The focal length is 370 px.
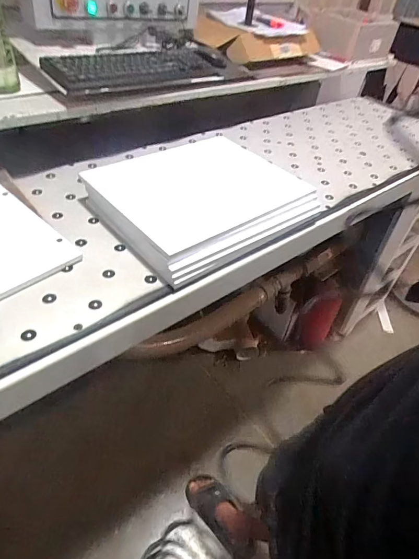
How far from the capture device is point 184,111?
0.95m

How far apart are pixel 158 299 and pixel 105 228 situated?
197mm

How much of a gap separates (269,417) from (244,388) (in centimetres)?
16.2

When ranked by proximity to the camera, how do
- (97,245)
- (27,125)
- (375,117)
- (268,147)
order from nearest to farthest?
(97,245) → (27,125) → (268,147) → (375,117)

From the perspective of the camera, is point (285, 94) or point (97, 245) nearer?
point (97, 245)

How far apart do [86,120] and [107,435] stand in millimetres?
1202

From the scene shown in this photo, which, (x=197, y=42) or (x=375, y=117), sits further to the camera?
(x=375, y=117)

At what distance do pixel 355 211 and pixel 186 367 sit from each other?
0.98m

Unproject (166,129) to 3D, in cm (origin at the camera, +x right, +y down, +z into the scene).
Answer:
(-11.2, -39.5, 96.8)

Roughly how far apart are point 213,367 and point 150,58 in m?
1.16

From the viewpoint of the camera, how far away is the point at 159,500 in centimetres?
119.3

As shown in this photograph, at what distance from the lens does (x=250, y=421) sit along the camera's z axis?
5.298 ft

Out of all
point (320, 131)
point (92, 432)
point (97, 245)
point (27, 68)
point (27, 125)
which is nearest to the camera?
point (97, 245)

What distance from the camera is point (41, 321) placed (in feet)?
1.73

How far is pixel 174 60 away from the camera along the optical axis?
3.112 ft

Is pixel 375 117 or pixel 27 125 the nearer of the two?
pixel 27 125

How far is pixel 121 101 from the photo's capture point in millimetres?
833

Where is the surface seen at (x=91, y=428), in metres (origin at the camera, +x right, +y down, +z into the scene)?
(-0.471, 0.592, 1.466)

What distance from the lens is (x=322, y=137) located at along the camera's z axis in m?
1.11

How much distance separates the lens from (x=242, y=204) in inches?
37.12

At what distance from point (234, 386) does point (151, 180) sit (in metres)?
1.08

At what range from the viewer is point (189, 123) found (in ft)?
3.27

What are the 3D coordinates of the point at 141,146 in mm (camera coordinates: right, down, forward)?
(-182, -356, 981)
